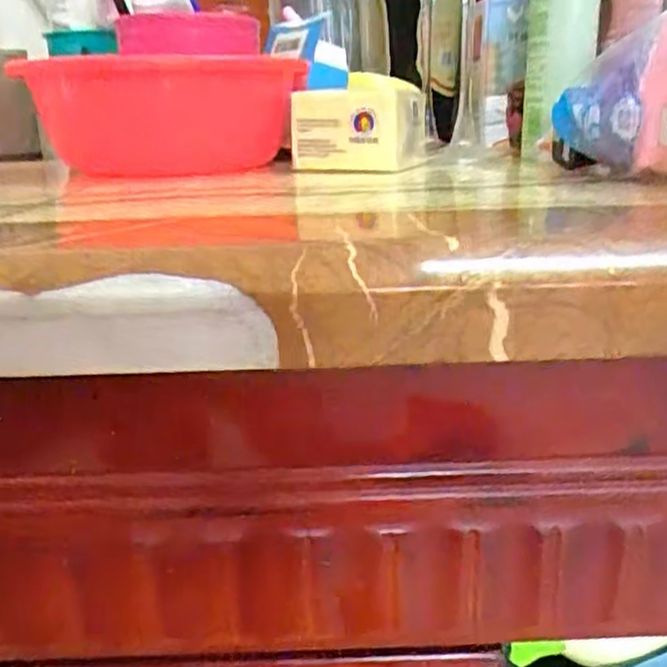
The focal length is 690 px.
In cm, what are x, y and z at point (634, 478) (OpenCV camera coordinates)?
(10.8, 5.2, 24.5)

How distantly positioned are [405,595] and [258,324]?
12.6 cm

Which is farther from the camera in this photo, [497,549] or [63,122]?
[63,122]

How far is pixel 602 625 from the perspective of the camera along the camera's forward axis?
26.8cm

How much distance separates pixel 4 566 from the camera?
0.822ft

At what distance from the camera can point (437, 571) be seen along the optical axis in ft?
0.851

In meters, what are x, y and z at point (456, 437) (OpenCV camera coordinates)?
(0.042, 0.036, 0.235)

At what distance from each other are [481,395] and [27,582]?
0.588 ft

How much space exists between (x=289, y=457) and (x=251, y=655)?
0.096 meters

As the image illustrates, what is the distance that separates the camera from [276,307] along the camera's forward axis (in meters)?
0.209

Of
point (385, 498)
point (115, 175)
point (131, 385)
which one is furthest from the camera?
point (115, 175)

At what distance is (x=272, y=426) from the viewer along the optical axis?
9.07 inches

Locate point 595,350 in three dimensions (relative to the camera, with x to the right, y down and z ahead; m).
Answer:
(0.084, 0.006, 0.219)

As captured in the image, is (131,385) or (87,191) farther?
(87,191)

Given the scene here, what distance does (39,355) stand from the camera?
0.699ft

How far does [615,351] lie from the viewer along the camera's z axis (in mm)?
219

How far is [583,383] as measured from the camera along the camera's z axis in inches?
8.86

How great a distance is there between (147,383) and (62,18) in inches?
17.52

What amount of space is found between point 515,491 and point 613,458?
0.118 ft

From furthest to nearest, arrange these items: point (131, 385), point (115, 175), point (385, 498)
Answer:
point (115, 175) > point (385, 498) > point (131, 385)

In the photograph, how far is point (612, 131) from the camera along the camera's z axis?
36.8cm

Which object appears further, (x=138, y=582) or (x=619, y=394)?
(x=138, y=582)

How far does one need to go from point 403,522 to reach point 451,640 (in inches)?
2.31
